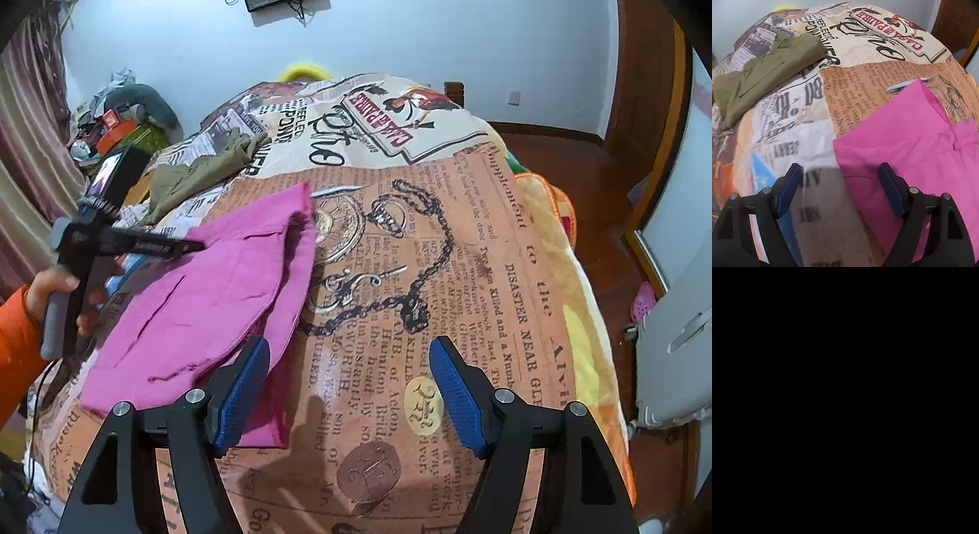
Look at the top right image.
Okay, the spot at pixel (821, 216) versus the spot at pixel (816, 77): which one's closer to the camera?
Answer:
Of the spot at pixel (821, 216) and the spot at pixel (816, 77), the one in front from the camera's view is the spot at pixel (821, 216).
Assess if the olive-green garment at (761, 76) is at a larger distance from the camera than the spot at pixel (749, 157).
Answer:
Yes.
What's the distance to the spot at pixel (799, 75) from the camera position?
Answer:
The z-distance from the camera to the spot at pixel (799, 75) is 19.5 cm.
Where along the depth axis is the spot at pixel (740, 112), counting from the camera?
Answer:
From where the picture was taken, the spot at pixel (740, 112) is about 18.1 cm away.
Say whether the spot at pixel (793, 207) sits closer to the lens than the spot at pixel (871, 118) does.
Answer:
Yes.
Quick check: how far is the olive-green garment at (761, 76) from the spot at pixel (799, 75)?
Answer:
Measured point to point, the olive-green garment at (761, 76) and the spot at pixel (799, 75) are 7.9 cm apart.
